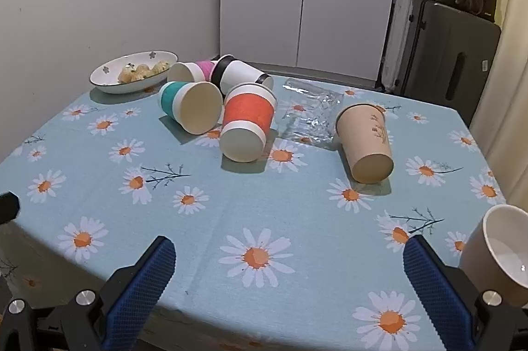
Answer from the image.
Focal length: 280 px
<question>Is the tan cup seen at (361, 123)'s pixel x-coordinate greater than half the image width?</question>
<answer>yes</answer>
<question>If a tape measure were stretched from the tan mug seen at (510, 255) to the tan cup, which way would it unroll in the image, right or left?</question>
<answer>left</answer>
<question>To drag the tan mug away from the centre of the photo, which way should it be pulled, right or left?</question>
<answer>right</answer>
